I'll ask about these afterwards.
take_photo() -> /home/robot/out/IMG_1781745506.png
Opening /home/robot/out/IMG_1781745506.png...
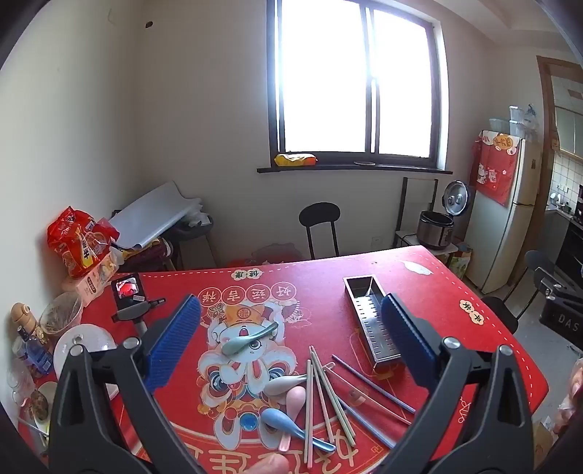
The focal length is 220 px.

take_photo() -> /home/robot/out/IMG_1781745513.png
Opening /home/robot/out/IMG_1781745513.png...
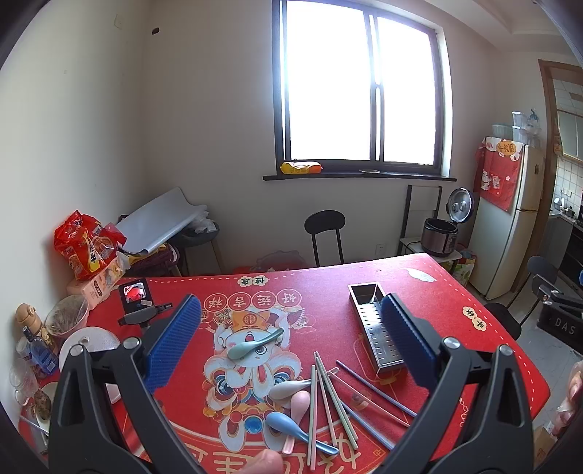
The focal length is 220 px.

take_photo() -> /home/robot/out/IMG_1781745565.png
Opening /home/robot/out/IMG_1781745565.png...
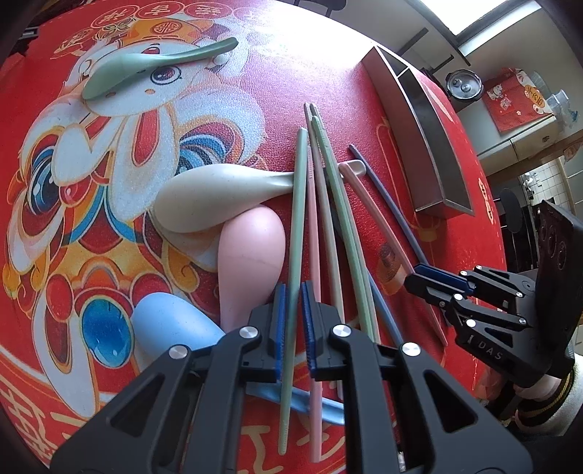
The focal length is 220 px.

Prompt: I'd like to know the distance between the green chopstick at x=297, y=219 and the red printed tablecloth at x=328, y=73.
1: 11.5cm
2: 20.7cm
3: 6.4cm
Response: 2

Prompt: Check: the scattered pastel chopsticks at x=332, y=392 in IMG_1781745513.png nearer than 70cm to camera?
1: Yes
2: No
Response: 1

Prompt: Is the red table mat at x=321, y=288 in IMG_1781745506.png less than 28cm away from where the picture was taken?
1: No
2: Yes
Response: 1

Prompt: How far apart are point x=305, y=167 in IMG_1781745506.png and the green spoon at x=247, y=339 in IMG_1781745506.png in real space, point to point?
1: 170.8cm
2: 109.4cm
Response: 2

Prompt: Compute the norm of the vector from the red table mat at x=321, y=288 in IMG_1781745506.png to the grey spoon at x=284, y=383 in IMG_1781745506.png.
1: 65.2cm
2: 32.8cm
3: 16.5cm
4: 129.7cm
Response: 2

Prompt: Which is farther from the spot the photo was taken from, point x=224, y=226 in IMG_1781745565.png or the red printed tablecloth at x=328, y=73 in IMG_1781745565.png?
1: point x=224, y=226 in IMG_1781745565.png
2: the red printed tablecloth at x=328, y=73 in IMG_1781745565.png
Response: 2

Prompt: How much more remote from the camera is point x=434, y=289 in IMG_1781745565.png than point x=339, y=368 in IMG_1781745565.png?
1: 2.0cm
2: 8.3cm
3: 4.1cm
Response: 2

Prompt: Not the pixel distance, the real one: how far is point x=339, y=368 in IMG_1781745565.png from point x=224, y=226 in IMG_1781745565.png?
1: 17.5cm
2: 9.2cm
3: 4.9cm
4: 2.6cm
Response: 2

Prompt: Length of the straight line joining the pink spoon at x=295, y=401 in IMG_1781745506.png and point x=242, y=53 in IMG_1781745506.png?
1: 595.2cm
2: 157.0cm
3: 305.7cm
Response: 2

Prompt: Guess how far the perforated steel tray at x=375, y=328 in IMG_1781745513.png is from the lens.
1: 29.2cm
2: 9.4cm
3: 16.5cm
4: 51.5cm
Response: 4

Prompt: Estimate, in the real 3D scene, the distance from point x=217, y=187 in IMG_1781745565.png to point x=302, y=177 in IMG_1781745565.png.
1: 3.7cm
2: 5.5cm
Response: 2

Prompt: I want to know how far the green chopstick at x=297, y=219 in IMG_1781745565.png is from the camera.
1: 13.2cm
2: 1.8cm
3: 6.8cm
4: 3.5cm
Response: 1

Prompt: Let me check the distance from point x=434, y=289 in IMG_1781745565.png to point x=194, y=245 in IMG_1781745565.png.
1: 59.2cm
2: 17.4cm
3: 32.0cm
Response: 2

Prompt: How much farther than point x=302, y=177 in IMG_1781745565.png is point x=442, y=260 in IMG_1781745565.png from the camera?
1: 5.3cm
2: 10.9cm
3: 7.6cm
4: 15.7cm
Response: 3

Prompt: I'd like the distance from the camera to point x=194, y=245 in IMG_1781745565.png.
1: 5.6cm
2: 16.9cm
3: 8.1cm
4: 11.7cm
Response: 4

